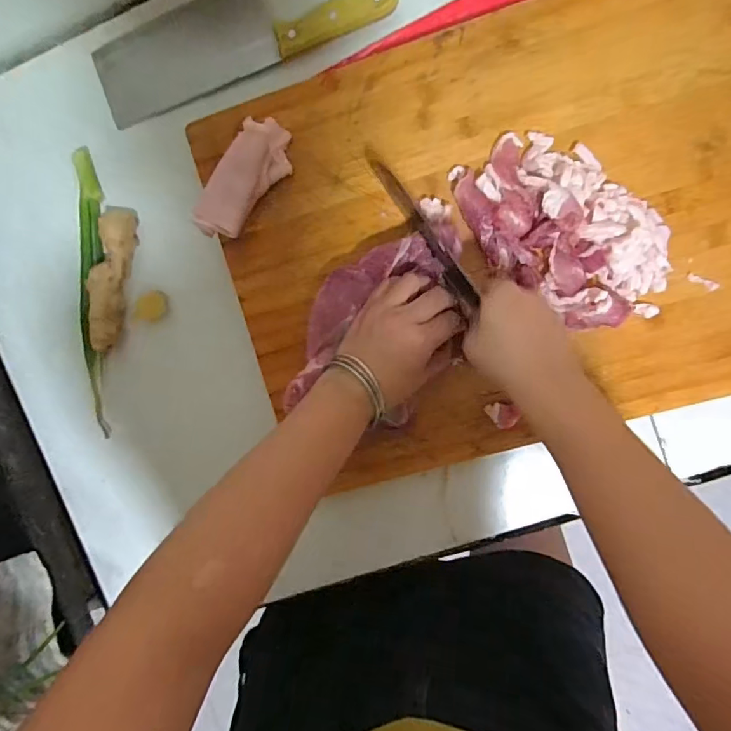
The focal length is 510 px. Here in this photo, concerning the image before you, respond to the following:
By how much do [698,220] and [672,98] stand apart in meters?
0.103

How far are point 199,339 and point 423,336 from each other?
0.838ft

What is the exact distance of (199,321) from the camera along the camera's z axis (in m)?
0.518

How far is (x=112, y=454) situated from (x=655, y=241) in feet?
1.872

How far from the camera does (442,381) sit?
472 mm

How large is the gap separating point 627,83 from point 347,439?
37.1 cm

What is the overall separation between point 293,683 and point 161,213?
1.668 feet

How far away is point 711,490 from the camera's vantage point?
1.131 m

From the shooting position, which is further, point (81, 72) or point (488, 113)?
point (81, 72)

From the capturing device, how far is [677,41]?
1.302 ft

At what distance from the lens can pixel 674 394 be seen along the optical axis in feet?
1.467

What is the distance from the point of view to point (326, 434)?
1.224 ft

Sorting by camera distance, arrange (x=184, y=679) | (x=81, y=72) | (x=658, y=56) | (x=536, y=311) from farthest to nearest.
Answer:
(x=81, y=72)
(x=658, y=56)
(x=536, y=311)
(x=184, y=679)

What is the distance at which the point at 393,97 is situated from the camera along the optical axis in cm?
42.9

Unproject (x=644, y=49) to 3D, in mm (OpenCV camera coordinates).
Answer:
(229, -260, 400)

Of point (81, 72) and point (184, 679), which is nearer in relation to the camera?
point (184, 679)

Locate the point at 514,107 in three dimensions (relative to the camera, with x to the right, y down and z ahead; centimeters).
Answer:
(12.6, -22.0, 41.8)

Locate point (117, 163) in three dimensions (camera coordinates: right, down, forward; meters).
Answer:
(-0.245, -0.200, 0.492)

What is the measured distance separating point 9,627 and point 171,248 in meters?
0.392

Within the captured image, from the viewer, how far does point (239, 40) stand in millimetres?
482

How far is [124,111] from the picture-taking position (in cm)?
48.3

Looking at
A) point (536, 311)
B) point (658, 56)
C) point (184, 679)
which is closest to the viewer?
point (184, 679)
